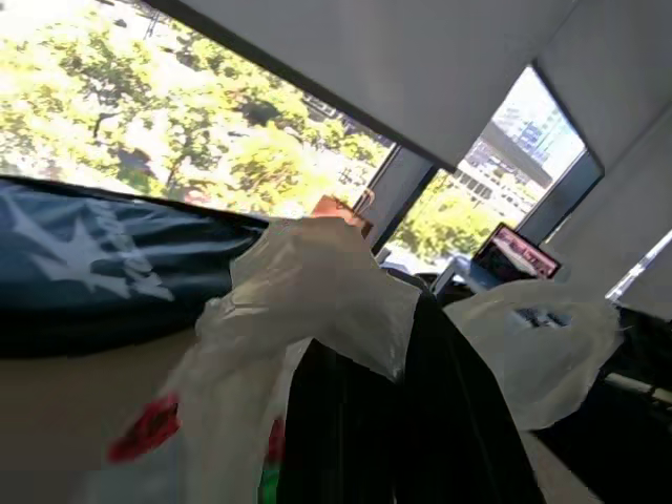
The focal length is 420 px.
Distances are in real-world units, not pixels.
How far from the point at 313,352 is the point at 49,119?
87.8 cm

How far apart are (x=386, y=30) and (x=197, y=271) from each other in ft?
2.344

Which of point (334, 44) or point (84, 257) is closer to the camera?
point (84, 257)

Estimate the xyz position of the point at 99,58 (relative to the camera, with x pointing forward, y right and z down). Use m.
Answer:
(0.722, -0.416, -0.345)

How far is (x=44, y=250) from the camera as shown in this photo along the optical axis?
0.366m

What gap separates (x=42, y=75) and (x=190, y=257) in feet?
1.660

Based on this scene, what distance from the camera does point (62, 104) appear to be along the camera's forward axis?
73.7 cm

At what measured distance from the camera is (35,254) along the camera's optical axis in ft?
1.171

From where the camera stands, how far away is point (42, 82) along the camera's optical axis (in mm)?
701

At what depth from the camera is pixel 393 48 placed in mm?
935

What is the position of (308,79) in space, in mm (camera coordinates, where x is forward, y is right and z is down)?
(869, -59, -367)

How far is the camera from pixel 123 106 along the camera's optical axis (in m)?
0.794

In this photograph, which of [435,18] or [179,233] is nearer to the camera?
[179,233]

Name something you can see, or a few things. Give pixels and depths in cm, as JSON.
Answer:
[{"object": "dark blue cover", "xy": [96, 268], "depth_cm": 38.1}]

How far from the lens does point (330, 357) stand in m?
0.072

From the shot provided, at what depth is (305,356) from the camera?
0.242 ft

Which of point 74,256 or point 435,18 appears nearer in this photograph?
point 74,256

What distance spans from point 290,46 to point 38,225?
0.571 metres
